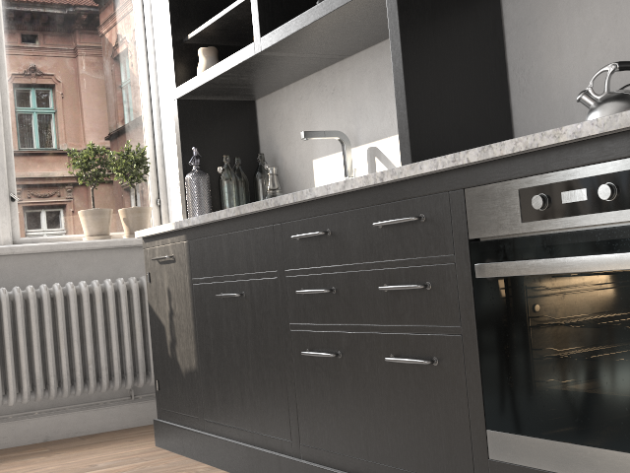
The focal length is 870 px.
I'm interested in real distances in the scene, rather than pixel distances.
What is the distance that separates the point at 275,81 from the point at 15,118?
1507mm

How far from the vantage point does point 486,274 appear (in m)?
1.96

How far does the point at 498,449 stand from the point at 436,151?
930mm

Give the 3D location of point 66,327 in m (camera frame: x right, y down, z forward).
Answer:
(-1.22, 0.45, 4.20)

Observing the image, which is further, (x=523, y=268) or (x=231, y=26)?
(x=231, y=26)

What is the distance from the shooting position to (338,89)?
3.54 m

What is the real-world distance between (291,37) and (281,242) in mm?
778

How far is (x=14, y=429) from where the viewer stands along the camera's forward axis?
401cm

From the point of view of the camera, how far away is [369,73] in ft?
11.0

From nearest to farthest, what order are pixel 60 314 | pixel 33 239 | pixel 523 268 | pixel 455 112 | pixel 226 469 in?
pixel 523 268 → pixel 455 112 → pixel 226 469 → pixel 60 314 → pixel 33 239

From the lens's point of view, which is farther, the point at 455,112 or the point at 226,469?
the point at 226,469

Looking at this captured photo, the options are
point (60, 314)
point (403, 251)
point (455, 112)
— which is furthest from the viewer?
point (60, 314)

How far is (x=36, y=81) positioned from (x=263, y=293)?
2.25 meters

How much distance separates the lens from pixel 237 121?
4.05 m

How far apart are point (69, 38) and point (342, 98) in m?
1.82

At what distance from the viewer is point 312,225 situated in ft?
8.59

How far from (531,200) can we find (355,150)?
1.62 meters

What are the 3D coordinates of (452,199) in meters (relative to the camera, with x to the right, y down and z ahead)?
(0.32, -0.09, 2.09)

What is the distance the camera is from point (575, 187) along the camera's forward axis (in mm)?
1789

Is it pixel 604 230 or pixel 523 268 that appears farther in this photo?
pixel 523 268

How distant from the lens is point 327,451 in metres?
2.61

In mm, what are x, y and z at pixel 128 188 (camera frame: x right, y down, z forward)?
(-1012, -260, 4682)

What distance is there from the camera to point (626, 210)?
1687mm
